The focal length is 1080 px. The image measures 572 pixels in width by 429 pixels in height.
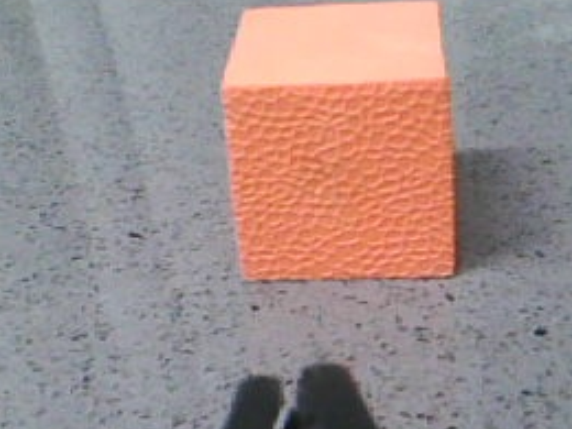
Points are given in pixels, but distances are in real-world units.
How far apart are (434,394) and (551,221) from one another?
8.9 centimetres

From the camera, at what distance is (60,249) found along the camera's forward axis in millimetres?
328

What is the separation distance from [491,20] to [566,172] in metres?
0.15

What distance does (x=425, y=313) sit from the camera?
0.930ft

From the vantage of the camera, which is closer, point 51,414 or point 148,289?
point 51,414

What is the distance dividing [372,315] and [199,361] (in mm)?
47

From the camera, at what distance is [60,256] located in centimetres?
32.4

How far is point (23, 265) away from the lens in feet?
1.05

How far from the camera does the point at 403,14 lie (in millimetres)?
313

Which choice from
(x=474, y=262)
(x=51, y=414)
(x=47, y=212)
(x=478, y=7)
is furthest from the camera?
(x=478, y=7)

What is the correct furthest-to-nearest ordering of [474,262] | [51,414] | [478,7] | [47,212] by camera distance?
1. [478,7]
2. [47,212]
3. [474,262]
4. [51,414]

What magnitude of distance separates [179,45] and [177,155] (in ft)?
0.38

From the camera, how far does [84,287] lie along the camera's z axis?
1.010 ft

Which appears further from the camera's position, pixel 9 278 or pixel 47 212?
pixel 47 212

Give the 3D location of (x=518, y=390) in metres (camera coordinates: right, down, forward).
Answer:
(0.054, 0.041, 0.254)

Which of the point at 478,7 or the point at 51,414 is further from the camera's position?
the point at 478,7

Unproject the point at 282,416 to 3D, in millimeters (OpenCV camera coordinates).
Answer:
(0, 19, 103)

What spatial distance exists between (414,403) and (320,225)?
6.1 centimetres

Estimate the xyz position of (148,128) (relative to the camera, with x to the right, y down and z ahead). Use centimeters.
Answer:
(-5.1, -3.2, 40.3)

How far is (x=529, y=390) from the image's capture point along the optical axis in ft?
0.83

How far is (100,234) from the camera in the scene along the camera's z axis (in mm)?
334

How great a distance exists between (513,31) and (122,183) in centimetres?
19.6

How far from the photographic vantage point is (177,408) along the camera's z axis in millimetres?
258
